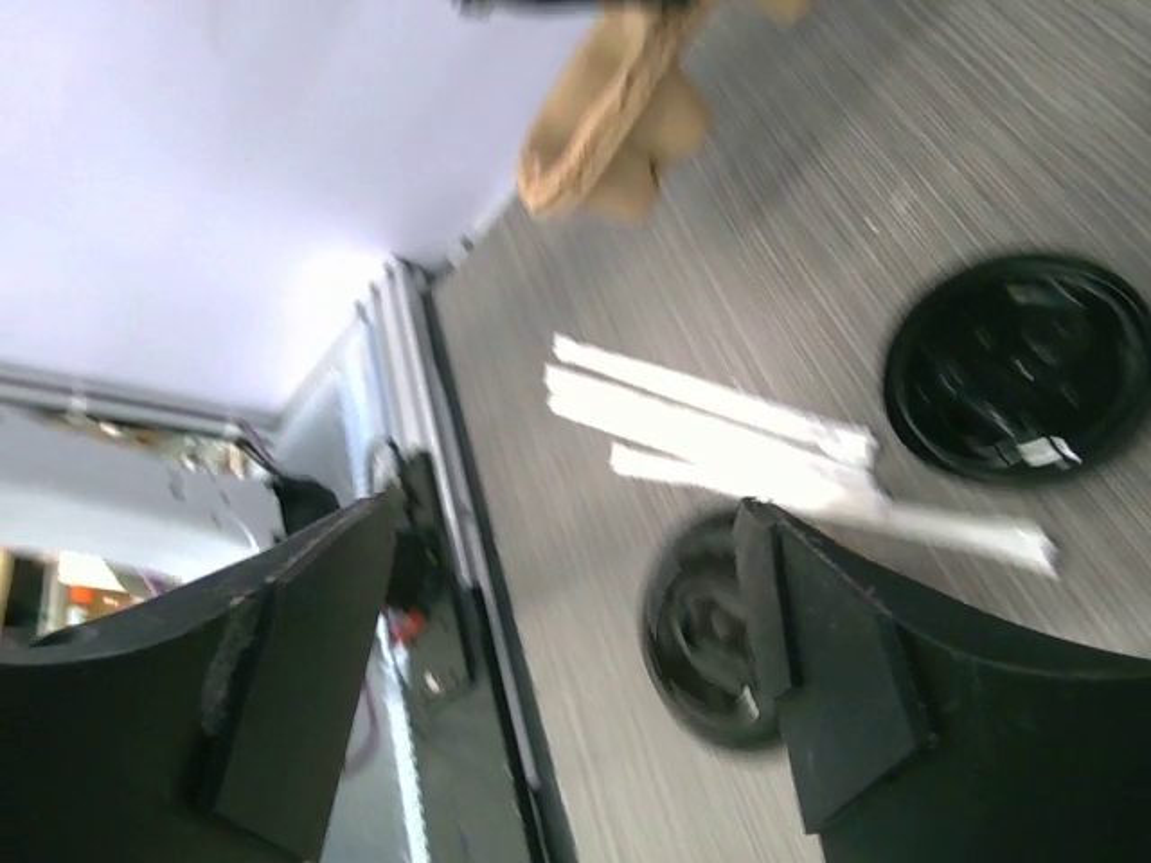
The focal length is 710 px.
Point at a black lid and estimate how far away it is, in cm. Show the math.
Position in the image: (1017, 376)
Opposite edges: (1017, 256), (1017, 484)
Size in the image = 484 - 256 = 228 px
Physical size ≈ 8.6 cm
Distance = focal length * physical size / size in the image = 710 * 8.6 / 228 = 26.8 cm
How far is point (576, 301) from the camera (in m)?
0.487
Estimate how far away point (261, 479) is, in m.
0.441
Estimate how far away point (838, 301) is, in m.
0.346
